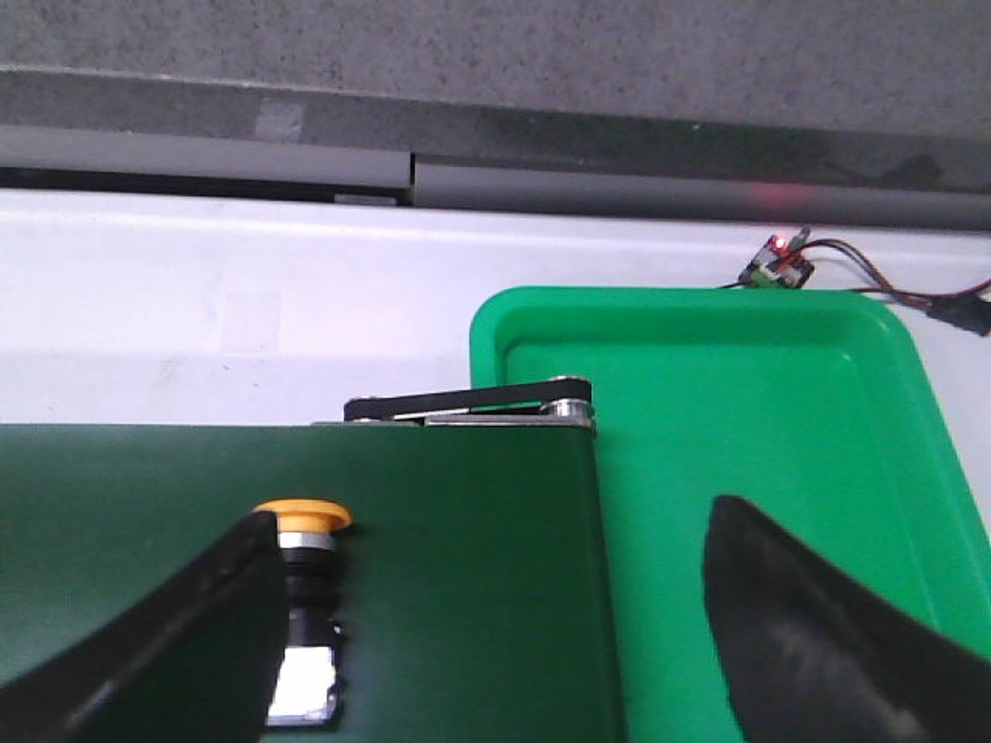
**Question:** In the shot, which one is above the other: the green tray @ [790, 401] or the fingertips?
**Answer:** The green tray @ [790, 401]

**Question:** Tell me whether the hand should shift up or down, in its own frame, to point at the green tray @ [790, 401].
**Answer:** Down

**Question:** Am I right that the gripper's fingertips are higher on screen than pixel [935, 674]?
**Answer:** Yes

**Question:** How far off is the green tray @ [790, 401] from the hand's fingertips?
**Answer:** Roughly 36.3 centimetres

